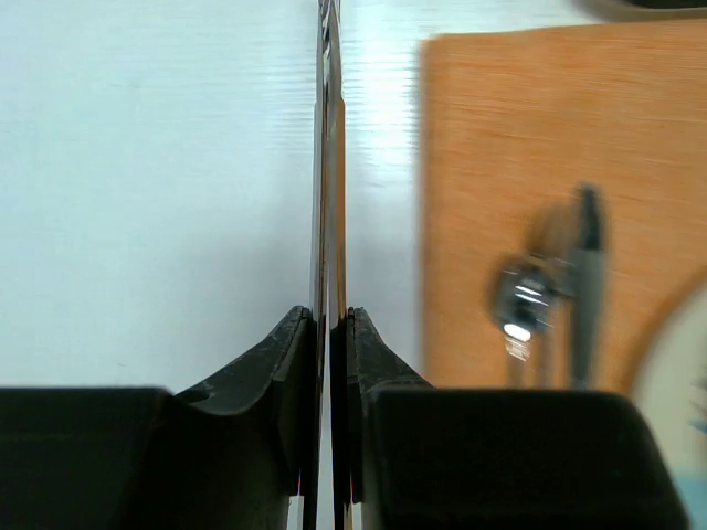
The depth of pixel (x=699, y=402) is 24.5 cm.
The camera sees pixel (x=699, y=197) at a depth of 22.8 cm.
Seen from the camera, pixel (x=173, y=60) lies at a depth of 23.6 cm.
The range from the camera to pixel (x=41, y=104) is 24.4 cm.
